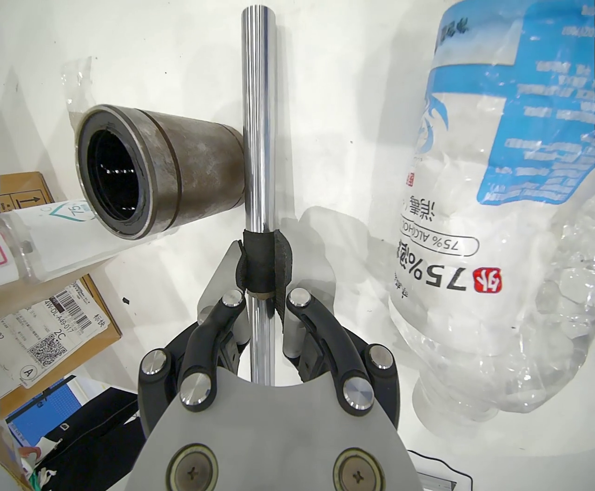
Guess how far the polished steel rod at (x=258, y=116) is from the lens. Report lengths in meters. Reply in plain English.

The polished steel rod at (x=258, y=116) appears at a camera distance of 0.100 meters.

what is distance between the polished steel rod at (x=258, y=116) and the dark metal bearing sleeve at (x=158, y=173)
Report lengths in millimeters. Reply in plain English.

Taking depth into account, the polished steel rod at (x=258, y=116) and the dark metal bearing sleeve at (x=158, y=173) are 50 millimeters apart.

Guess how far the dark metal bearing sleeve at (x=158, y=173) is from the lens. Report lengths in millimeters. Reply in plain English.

In camera coordinates, the dark metal bearing sleeve at (x=158, y=173) has a depth of 82 millimeters.

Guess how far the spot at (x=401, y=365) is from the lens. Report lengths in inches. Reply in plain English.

The spot at (x=401, y=365) appears at a camera distance of 5.1 inches.

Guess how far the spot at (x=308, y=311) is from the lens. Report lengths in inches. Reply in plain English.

From the viewpoint of this photo, the spot at (x=308, y=311) is 3.2 inches away.

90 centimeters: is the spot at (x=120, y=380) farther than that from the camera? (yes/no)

No.

